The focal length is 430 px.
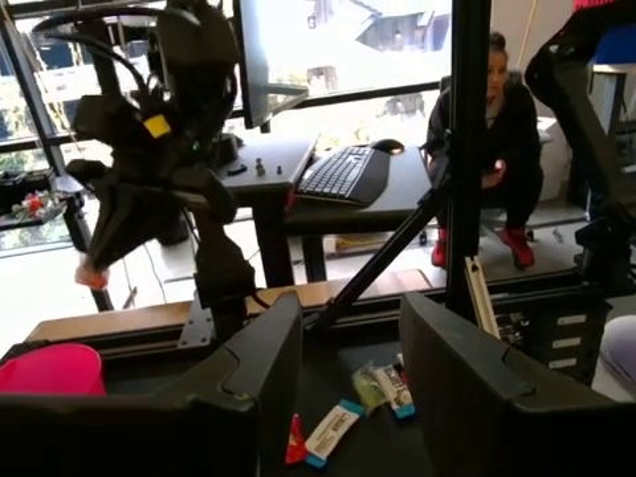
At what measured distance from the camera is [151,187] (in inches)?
13.95

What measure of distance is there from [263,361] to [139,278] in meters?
2.858

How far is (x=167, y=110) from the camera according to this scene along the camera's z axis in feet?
1.214

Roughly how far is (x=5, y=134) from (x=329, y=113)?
90.99 inches

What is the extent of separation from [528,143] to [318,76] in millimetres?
1657

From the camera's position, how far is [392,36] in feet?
10.389

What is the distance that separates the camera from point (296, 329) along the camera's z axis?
87mm

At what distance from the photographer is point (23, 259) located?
3.171 meters

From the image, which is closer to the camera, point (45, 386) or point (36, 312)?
point (45, 386)

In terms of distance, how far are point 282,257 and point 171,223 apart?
652 mm

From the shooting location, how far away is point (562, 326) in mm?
683

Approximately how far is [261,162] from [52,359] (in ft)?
2.396

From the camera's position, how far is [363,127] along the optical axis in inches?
131.37

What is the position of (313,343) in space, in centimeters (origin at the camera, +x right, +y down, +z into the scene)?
(-0.8, 15.9, 64.8)

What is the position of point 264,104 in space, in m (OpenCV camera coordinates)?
(-0.113, -0.282, 0.899)

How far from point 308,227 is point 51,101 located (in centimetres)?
284.7

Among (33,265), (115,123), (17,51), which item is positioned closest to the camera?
(115,123)

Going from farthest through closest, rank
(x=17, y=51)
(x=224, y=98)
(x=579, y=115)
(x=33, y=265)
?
1. (x=33, y=265)
2. (x=17, y=51)
3. (x=579, y=115)
4. (x=224, y=98)

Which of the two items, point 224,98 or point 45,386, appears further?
point 45,386

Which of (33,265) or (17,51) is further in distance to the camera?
(33,265)

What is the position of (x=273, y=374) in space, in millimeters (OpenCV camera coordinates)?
(-7, 22, 68)

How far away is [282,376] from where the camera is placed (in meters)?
0.077

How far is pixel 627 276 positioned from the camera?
0.681m
